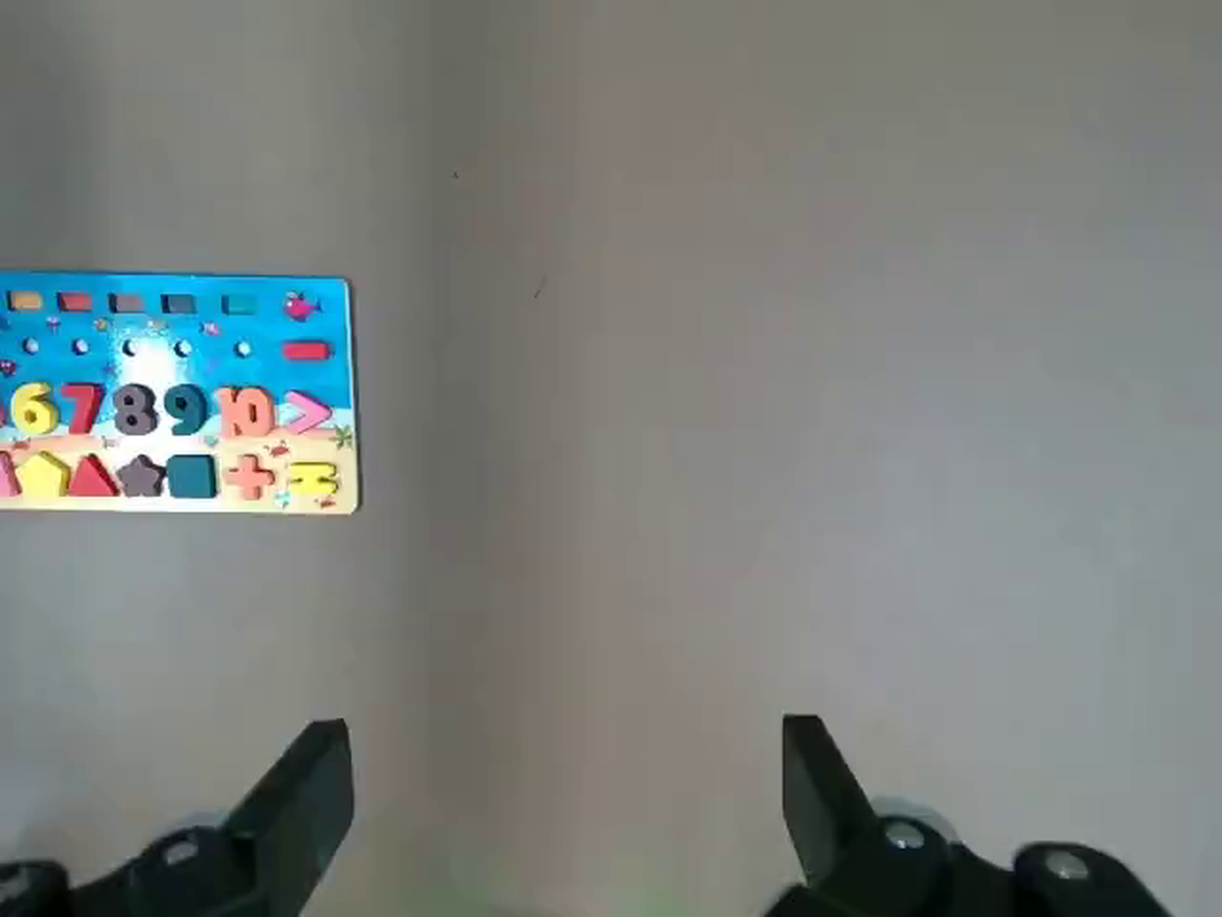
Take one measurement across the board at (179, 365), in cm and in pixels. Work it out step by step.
Actual size ≈ 17.8 cm
Opposite edges: (177, 510), (181, 275)
Size in pixels = √((181 - 177)² + (510 - 275)²) = 235 px
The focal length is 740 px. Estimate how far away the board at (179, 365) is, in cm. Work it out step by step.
Depth = focal length · actual size / size in pixels = 740 · 17.8 / 235 = 56.1 cm
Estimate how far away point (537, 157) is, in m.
0.53
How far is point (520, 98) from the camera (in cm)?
51.8
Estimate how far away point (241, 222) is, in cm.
53.3
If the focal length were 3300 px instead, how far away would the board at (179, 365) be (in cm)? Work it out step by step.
Depth = focal length · actual size / size in pixels = 3300 · 17.8 / 235 = 250.0 cm
